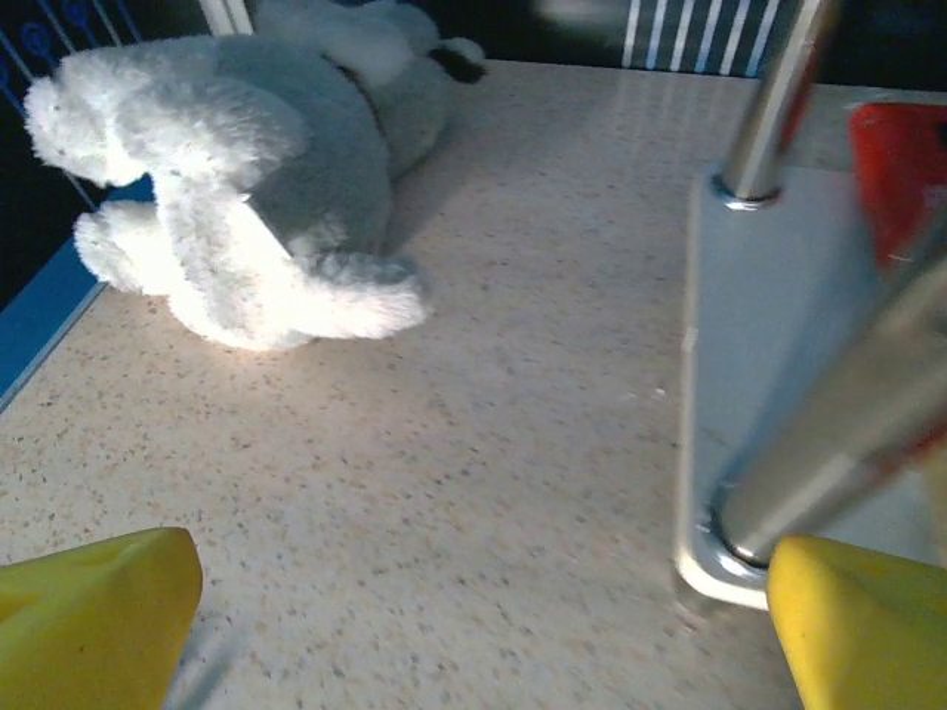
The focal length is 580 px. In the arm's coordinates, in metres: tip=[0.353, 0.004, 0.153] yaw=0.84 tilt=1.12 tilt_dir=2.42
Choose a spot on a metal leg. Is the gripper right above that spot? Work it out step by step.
Metal leg: at (762, 104)
Spot straight below the gripper: (492, 687)
Gap right in the picture ≈ 0.122 m
Gap up in the picture ≈ 0.210 m
Picture right, in the arm's axes = (cos(yaw), sin(yaw)) = (cos(0.84), sin(0.84)) = (0.667, 0.745)
Picture up, in the arm's axes = (-sin(yaw), cos(yaw)) = (-0.745, 0.667)
Move = gap right × picture right + gap up × picture up = 0.122 × (0.667, 0.745) + 0.210 × (-0.745, 0.667) = (-0.075, 0.231) m
Goal = tip + move = (0.353, 0.004) + (-0.075, 0.231) = (0.278, 0.235) m
Length of the move = √((-0.075)² + 0.231²) = 0.243 m
Lined up (within 0.02 m)? 0.243 ≥ 0.02, so no
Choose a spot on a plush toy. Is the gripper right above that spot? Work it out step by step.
Plush toy: at (252, 193)
Spot straight below the gripper: (492, 687)
Gap right in the picture ≈ -0.090 m
Gap up in the picture ≈ 0.154 m
Picture right, in the arm's axes = (cos(yaw), sin(yaw)) = (cos(0.84), sin(0.84)) = (0.667, 0.745)
Picture up, in the arm's axes = (-sin(yaw), cos(yaw)) = (-0.745, 0.667)
Move = gap right × picture right + gap up × picture up = -0.090 × (0.667, 0.745) + 0.154 × (-0.745, 0.667) = (-0.175, 0.036) m
Goal = tip + move = (0.353, 0.004) + (-0.175, 0.036) = (0.178, 0.040) m
Length of the move = √((-0.175)² + 0.036²) = 0.179 m
Lined up (within 0.02 m)? 0.179 ≥ 0.02, so no
